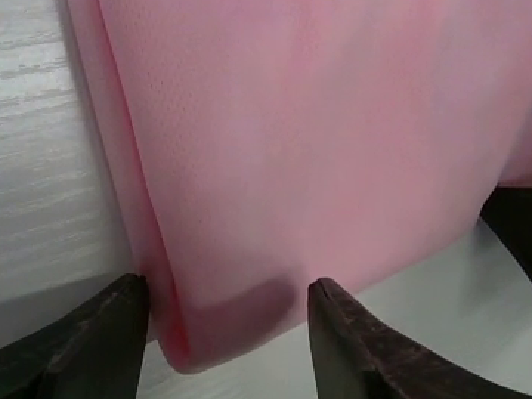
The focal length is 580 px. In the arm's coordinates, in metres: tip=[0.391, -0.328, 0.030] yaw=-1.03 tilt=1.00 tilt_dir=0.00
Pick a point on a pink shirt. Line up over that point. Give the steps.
Pink shirt: pixel (315, 82)
Where the gripper would land: (214, 283)
Offset right in the image ≈ 0.037 m
Offset up in the image ≈ 0.055 m
Image right, in the arm's axes = (cos(yaw), sin(yaw)) = (cos(-1.03), sin(-1.03)) = (0.515, -0.857)
Image up, in the arm's axes = (-sin(yaw), cos(yaw)) = (0.857, 0.515)
Move = offset right * image right + offset up * image up = 0.037 * (0.515, -0.857) + 0.055 * (0.857, 0.515) = (0.066, -0.003) m
Goal = tip + move = (0.391, -0.328) + (0.066, -0.003) = (0.457, -0.331) m
Length of the move = sqrt(0.066^2 + (-0.003)^2) = 0.066 m
Lined up before the move (within 0.02 m)? 0.066 >= 0.02, so no
